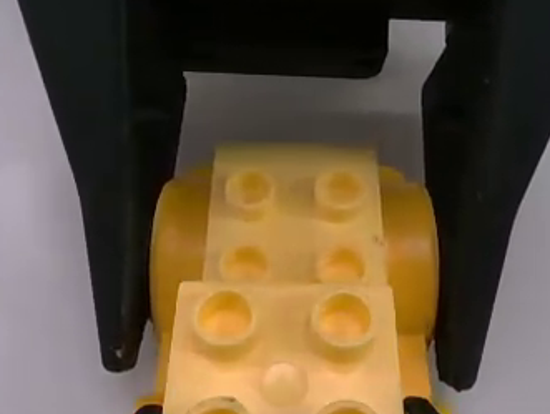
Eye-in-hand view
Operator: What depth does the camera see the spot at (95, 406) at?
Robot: approx. 0.137 m
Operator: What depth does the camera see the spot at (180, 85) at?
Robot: approx. 0.149 m
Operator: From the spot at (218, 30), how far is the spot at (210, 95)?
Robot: approx. 0.042 m
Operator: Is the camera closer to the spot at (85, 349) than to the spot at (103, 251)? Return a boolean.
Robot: false
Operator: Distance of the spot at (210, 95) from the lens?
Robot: approx. 0.186 m
